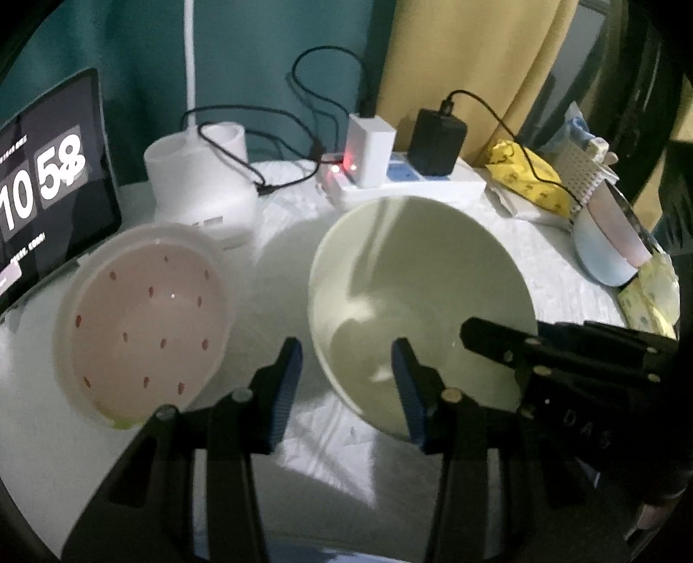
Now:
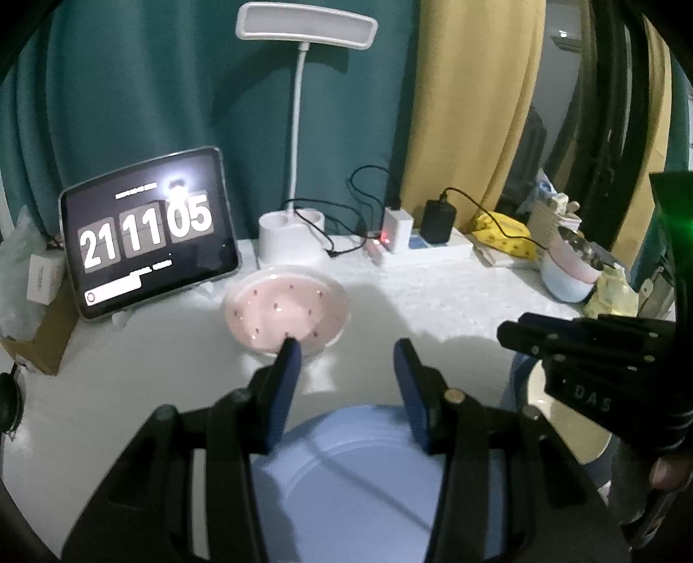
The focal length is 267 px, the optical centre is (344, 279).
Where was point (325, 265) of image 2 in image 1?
[250, 209]
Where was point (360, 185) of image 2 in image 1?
[311, 82]
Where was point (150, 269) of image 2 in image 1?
[28, 250]
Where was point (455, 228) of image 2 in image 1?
[461, 157]
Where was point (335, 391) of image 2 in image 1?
hidden
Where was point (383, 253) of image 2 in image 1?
[345, 186]
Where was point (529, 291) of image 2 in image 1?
[560, 262]
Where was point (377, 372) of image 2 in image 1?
[309, 421]
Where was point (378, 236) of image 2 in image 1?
[339, 160]
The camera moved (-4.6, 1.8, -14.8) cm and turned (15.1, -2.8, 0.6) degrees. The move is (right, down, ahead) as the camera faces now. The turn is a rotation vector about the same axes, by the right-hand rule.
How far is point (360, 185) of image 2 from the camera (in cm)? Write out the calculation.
In image 1: (311, 82)
Lens distortion: too large to triangulate
Depth by eye: about 39.6 cm
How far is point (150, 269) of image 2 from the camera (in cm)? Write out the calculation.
In image 1: (28, 250)
Lens distortion: too large to triangulate
Depth by eye: about 26.7 cm
